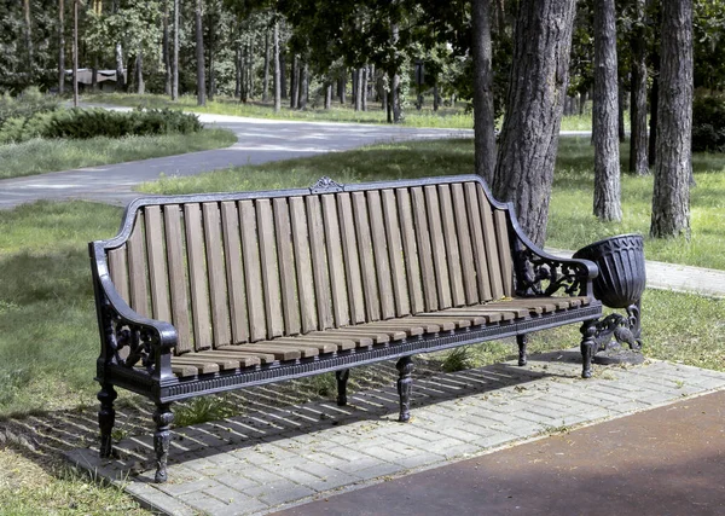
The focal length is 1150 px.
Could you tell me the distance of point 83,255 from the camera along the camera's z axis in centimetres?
1138

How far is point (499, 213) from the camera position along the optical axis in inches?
292

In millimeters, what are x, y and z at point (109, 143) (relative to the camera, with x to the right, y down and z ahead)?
(-5974, -2709, 27172)

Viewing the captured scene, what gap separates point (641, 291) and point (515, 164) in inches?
57.1

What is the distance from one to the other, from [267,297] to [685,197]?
903cm

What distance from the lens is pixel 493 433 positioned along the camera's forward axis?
5.86 metres

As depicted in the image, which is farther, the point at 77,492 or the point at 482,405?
the point at 482,405

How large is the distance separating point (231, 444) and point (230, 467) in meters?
0.41

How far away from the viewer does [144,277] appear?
5.59 m

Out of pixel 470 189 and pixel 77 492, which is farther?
pixel 470 189

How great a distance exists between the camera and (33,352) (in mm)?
7406

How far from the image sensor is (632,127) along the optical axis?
23.4 meters

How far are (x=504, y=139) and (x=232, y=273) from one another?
129 inches

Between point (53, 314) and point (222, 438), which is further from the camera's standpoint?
point (53, 314)

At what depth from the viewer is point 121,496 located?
485 cm

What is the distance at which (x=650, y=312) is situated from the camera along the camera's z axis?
916 cm

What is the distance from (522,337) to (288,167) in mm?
14791

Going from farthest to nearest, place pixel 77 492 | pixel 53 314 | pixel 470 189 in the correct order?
pixel 53 314
pixel 470 189
pixel 77 492

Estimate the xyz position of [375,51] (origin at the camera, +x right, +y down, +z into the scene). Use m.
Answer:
(0.21, -3.34, 18.61)

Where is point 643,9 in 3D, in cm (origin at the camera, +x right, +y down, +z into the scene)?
(539, -477, 2208)

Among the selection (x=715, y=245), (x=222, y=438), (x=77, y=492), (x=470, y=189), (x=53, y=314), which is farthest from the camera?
(x=715, y=245)

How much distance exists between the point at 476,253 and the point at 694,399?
159cm

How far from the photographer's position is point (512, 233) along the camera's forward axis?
24.5ft
